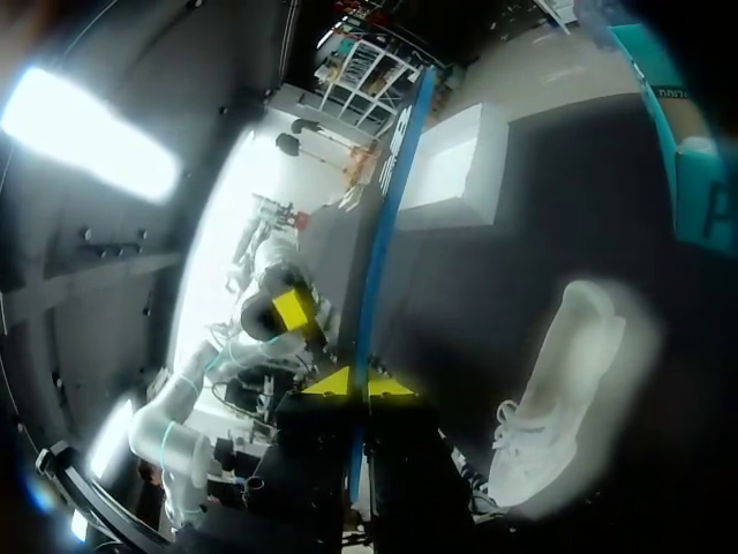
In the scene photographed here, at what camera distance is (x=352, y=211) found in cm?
142.5

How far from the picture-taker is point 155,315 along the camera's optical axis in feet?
11.45

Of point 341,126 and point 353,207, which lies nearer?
point 353,207

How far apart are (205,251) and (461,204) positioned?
4.55m

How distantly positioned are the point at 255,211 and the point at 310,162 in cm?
339.7

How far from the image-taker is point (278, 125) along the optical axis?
3987 mm

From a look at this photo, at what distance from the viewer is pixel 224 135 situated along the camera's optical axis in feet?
11.73

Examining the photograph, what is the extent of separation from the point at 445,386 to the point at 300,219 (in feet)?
13.40

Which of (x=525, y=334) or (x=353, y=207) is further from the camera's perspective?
(x=353, y=207)

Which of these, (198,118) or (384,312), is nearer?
(384,312)

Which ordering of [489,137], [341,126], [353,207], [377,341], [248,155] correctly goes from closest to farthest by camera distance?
[489,137] < [377,341] < [353,207] < [248,155] < [341,126]

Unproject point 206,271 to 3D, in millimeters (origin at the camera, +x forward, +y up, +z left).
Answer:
(3815, 148, 2832)

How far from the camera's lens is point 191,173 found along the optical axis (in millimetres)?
3462

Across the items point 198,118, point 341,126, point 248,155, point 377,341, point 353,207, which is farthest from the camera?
point 341,126

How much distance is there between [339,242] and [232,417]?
4.82 meters

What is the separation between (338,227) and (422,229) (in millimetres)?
1019

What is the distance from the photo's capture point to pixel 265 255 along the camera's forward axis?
17.32 inches

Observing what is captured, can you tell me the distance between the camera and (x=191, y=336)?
3.79 meters

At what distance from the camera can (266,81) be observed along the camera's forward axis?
11.316ft

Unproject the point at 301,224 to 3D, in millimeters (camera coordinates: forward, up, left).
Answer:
(4166, 983, 1074)

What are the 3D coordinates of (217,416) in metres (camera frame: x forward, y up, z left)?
(3.868, -2.856, 3.036)

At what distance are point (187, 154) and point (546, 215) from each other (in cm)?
495.7

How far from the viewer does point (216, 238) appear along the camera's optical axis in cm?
383.8
